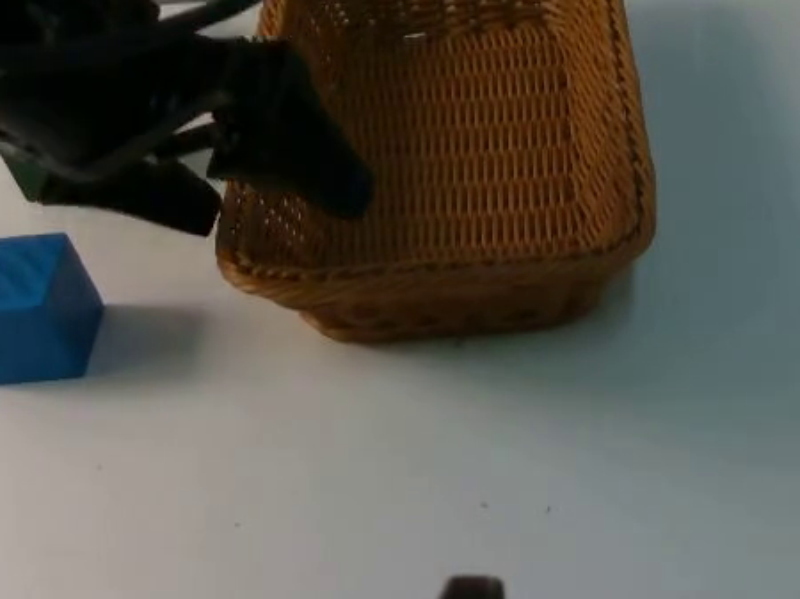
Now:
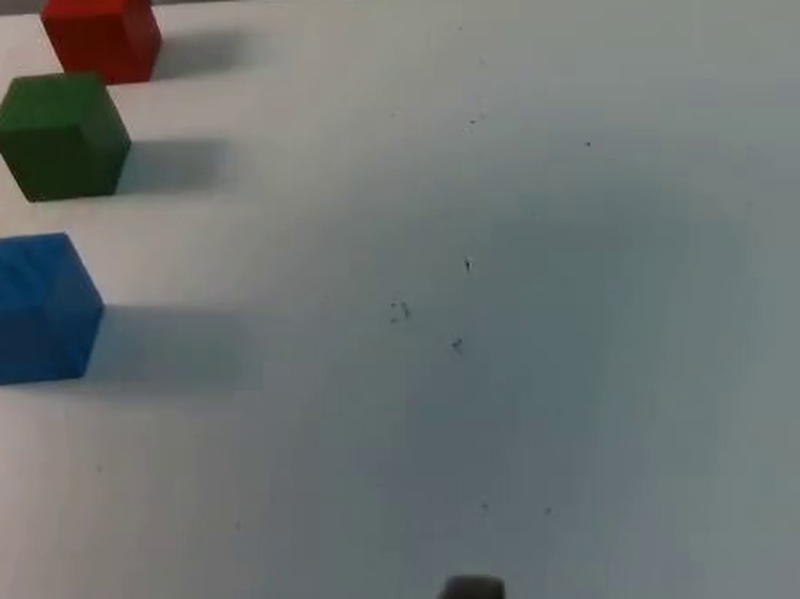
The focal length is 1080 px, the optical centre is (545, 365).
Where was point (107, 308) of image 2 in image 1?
[106, 308]
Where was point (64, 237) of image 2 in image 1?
[64, 237]
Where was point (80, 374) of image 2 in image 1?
[81, 373]
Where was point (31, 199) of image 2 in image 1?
[31, 199]
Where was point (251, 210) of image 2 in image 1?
hidden
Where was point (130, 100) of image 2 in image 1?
hidden
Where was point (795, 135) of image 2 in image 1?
[794, 135]
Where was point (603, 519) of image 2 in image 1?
[603, 518]
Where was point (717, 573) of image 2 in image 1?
[716, 571]
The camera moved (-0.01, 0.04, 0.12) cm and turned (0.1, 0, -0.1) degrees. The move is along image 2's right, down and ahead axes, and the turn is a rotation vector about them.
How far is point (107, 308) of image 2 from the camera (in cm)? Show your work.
In image 1: (106, 308)
Lens distortion: small
With the camera's turn undone = (106, 308) rotated by (-0.1, 0, 0.1) degrees = (106, 309)
Disparity in x = 106 − 107 = -1 px, too small to triangulate
Depth ≈ 55.4 cm
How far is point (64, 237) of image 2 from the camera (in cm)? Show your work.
In image 1: (64, 237)
Lens distortion: small
With the camera's turn undone = (64, 237) rotated by (-0.1, 0, 0.1) degrees = (64, 238)
Disparity in y = 238 − 237 = 1 px, too small to triangulate
Depth ≈ 51.6 cm
